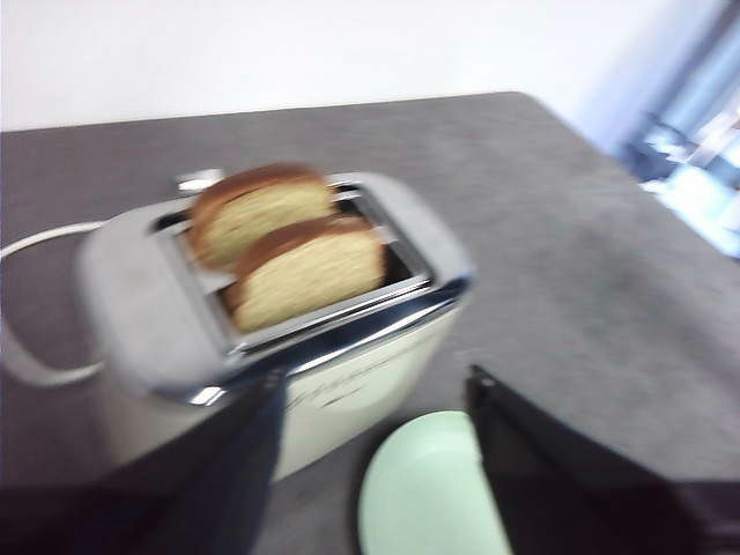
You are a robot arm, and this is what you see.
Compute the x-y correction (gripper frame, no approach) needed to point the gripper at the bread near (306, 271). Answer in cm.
You'd move 4.3 centimeters to the left and 3.4 centimeters down.
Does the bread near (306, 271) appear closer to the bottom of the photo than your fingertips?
No.
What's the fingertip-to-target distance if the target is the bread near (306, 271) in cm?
Estimated at 18.7 centimeters.
